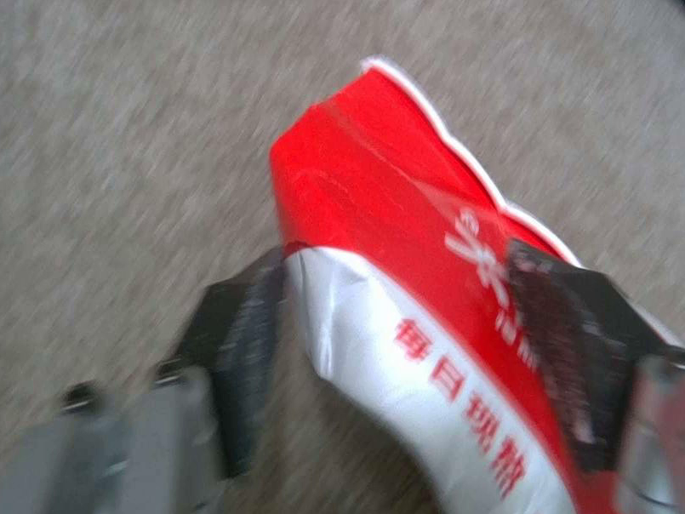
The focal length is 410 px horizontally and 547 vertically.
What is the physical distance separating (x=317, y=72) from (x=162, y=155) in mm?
81

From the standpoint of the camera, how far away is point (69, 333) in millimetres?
127

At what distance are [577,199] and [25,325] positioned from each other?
0.858 ft

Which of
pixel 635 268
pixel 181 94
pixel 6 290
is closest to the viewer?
pixel 6 290

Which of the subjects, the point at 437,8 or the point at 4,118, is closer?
the point at 4,118

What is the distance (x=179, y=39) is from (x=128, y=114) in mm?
38

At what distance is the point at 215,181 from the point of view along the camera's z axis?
6.40 inches

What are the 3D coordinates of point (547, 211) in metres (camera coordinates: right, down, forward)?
(0.114, -0.019, 0.224)

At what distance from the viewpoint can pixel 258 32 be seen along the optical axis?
19.9cm

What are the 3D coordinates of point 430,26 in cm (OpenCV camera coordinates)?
(5.4, -10.5, 25.1)

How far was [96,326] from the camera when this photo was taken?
13.0cm

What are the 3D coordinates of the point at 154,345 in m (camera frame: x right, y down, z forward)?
(-0.060, 0.021, 0.133)

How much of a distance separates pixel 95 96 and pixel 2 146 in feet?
0.105

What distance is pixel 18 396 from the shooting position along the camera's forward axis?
117 mm

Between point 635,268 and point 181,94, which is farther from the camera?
point 635,268

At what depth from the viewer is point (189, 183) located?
0.159m

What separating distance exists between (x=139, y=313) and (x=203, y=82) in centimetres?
8.1

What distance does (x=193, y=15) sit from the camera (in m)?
0.189

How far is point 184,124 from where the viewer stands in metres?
0.167

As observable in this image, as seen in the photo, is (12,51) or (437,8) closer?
(12,51)

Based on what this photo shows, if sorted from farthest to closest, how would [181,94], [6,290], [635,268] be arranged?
[635,268], [181,94], [6,290]

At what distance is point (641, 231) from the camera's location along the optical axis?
24.7 cm

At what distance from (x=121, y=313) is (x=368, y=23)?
17.1 cm
